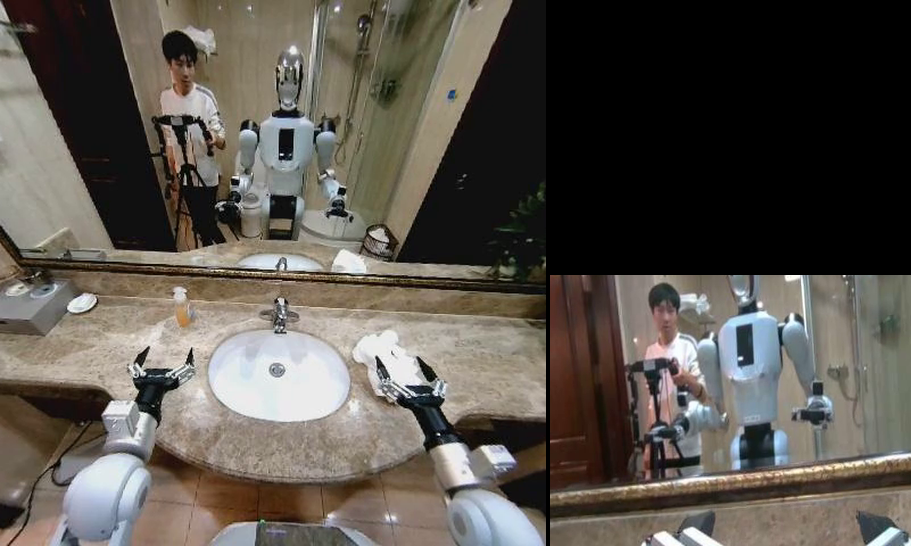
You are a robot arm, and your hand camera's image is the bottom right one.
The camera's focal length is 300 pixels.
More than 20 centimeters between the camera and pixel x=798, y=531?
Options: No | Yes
Yes

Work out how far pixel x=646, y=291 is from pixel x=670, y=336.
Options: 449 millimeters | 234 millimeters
449 millimeters

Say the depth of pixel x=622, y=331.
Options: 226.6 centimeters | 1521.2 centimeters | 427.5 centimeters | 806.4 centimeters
226.6 centimeters

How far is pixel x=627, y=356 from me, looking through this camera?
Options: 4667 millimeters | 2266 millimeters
2266 millimeters

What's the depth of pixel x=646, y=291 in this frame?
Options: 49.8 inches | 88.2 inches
88.2 inches

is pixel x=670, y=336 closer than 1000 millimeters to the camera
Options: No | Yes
No

